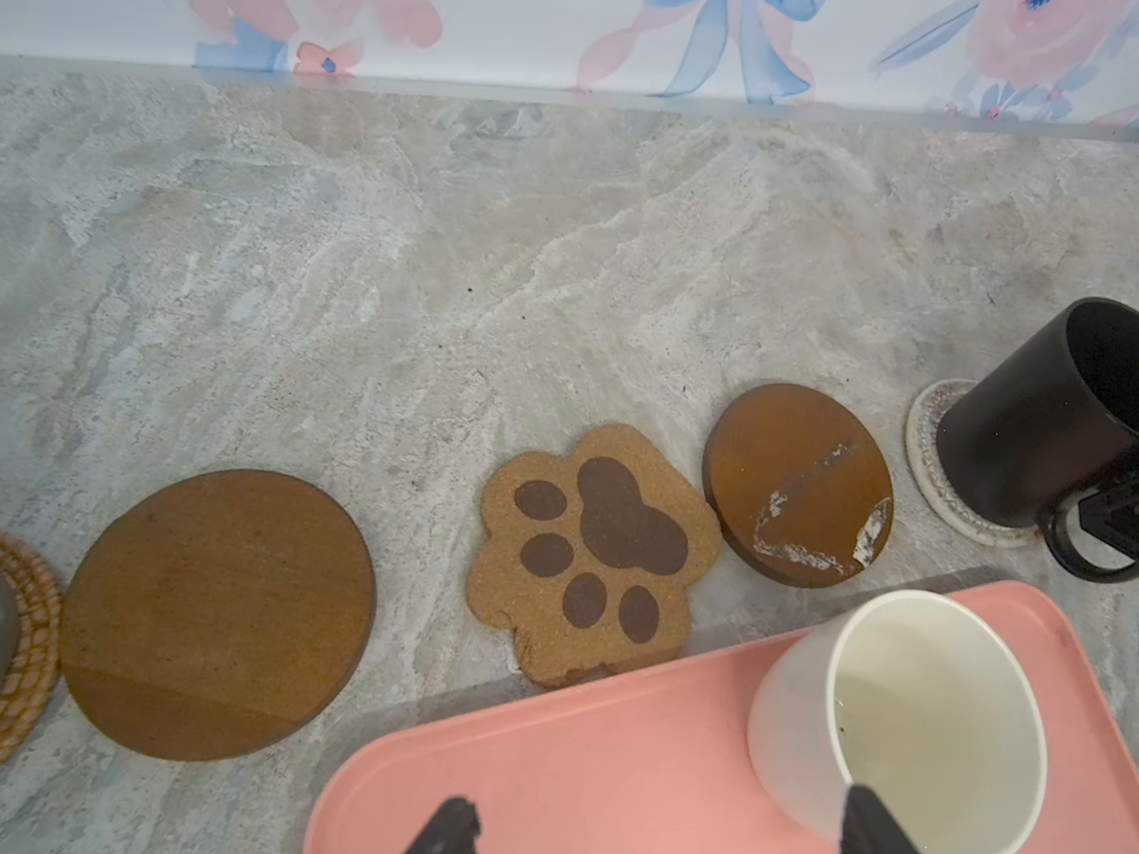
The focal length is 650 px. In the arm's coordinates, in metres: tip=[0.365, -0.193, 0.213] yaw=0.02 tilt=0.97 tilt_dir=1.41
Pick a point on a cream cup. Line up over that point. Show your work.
Cream cup: at (902, 725)
Where the gripper would land: (531, 817)
Offset right in the picture ≈ 0.146 m
Offset up in the picture ≈ 0.031 m
Picture right, in the arm's axes = (cos(yaw), sin(yaw)) = (cos(0.02), sin(0.02)) = (1.000, 0.020)
Picture up, in the arm's axes = (-sin(yaw), cos(yaw)) = (-0.020, 1.000)
Move = offset right × picture right + offset up × picture up = 0.146 × (1.000, 0.020) + 0.031 × (-0.020, 1.000) = (0.145, 0.034) m
New position = tip + move = (0.365, -0.193) + (0.145, 0.034) = (0.510, -0.159) m
Length of the move = √(0.145² + 0.034²) = 0.149 m
Lined up already (within 0.02 m)? 0.149 ≥ 0.02, so no
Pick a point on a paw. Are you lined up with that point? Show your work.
Paw: at (593, 553)
Where the gripper would land: (531, 817)
Offset right in the picture ≈ 0.020 m
Offset up in the picture ≈ 0.102 m
Picture right, in the arm's axes = (cos(yaw), sin(yaw)) = (cos(0.02), sin(0.02)) = (1.000, 0.020)
Picture up, in the arm's axes = (-sin(yaw), cos(yaw)) = (-0.020, 1.000)
Move = offset right × picture right + offset up × picture up = 0.020 × (1.000, 0.020) + 0.102 × (-0.020, 1.000) = (0.018, 0.102) m
New position = tip + move = (0.365, -0.193) + (0.018, 0.102) = (0.383, -0.091) m
Length of the move = √(0.018² + 0.102²) = 0.104 m
Lined up (within 0.02 m)? 0.104 ≥ 0.02, so no
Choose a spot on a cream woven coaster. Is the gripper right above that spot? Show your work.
Cream woven coaster: at (931, 433)
Where the gripper would land: (531, 817)
Offset right in the picture ≈ 0.214 m
Offset up in the picture ≈ 0.184 m
Picture right, in the arm's axes = (cos(yaw), sin(yaw)) = (cos(0.02), sin(0.02)) = (1.000, 0.020)
Picture up, in the arm's axes = (-sin(yaw), cos(yaw)) = (-0.020, 1.000)
Move = offset right × picture right + offset up × picture up = 0.214 × (1.000, 0.020) + 0.184 × (-0.020, 1.000) = (0.210, 0.188) m
New position = tip + move = (0.365, -0.193) + (0.210, 0.188) = (0.575, -0.005) m
Length of the move = √(0.210² + 0.188²) = 0.282 m
Lined up (within 0.02 m)? 0.282 ≥ 0.02, so no
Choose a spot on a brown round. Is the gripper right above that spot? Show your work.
Brown round: at (215, 608)
Where the gripper would land: (531, 817)
Offset right in the picture ≈ -0.128 m
Offset up in the picture ≈ 0.068 m
Picture right, in the arm's axes = (cos(yaw), sin(yaw)) = (cos(0.02), sin(0.02)) = (1.000, 0.020)
Picture up, in the arm's axes = (-sin(yaw), cos(yaw)) = (-0.020, 1.000)
Move = offset right × picture right + offset up × picture up = -0.128 × (1.000, 0.020) + 0.068 × (-0.020, 1.000) = (-0.129, 0.065) m
New position = tip + move = (0.365, -0.193) + (-0.129, 0.065) = (0.236, -0.128) m
Length of the move = √((-0.129)² + 0.065²) = 0.144 m
Lined up (within 0.02 m)? 0.144 ≥ 0.02, so no
